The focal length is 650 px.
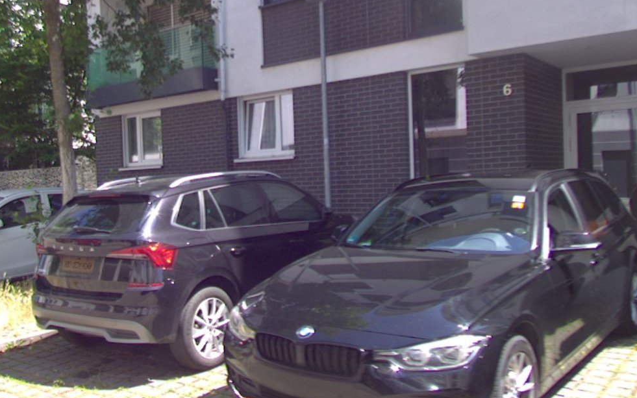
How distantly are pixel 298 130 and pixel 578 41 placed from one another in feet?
15.8

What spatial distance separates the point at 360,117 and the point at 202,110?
3726 mm

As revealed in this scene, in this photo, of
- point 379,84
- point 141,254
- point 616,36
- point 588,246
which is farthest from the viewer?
point 379,84

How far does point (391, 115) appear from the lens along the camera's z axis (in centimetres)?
1106

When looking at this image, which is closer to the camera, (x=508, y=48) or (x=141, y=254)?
(x=141, y=254)

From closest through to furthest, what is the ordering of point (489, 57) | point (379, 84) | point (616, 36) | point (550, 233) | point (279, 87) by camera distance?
point (550, 233) < point (616, 36) < point (489, 57) < point (379, 84) < point (279, 87)

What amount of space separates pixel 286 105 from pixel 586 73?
5.32 metres

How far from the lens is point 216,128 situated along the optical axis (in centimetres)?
1314

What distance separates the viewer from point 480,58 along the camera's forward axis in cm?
1006

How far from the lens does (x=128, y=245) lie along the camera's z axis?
4.71 meters

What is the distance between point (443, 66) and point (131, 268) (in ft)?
23.7

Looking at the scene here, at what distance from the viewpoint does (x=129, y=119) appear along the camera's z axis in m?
14.7

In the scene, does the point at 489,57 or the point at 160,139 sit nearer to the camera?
the point at 489,57

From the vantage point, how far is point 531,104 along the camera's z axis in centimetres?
1021

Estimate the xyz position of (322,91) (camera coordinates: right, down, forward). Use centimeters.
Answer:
(4, -187, 1174)

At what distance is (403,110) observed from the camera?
10969mm

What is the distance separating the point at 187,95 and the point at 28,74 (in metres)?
6.94

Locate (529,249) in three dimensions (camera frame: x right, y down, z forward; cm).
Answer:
(188, 45, 620)

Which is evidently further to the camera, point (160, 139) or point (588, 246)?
point (160, 139)

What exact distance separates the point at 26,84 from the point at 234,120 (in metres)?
7.60

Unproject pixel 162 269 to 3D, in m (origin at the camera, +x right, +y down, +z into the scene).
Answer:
(-1.14, 0.50, 4.61)

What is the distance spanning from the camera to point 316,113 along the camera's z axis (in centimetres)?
1184

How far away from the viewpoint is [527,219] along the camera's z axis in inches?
217
